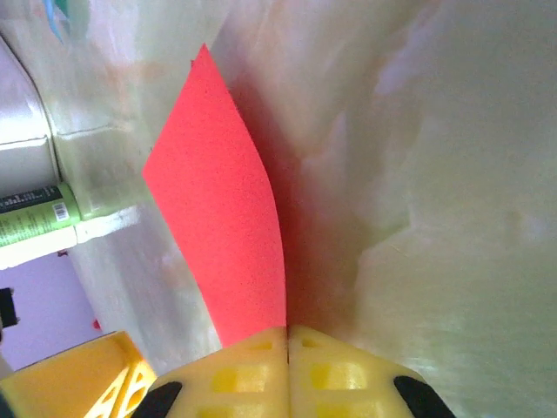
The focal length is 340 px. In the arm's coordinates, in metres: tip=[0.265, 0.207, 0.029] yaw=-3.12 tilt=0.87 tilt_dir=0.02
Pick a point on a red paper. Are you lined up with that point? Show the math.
Red paper: pixel (204, 171)
Where the gripper would land if it went straight down: (328, 314)
Offset right in the picture ≈ -0.055 m
Offset up in the picture ≈ 0.034 m
Picture right, in the arm's axes = (cos(yaw), sin(yaw)) = (cos(-3.12), sin(-3.12)) = (-1.000, -0.022)
Picture up, in the arm's axes = (-sin(yaw), cos(yaw)) = (0.022, -1.000)
Move = offset right × picture right + offset up × picture up = -0.055 × (-1.000, -0.022) + 0.034 × (0.022, -1.000) = (0.056, -0.033) m
New position = tip + move = (0.265, 0.207) + (0.056, -0.033) = (0.321, 0.174) m
Length of the move = √(0.056² + (-0.033)²) = 0.065 m
Lined up (within 0.02 m)? 0.065 ≥ 0.02, so no
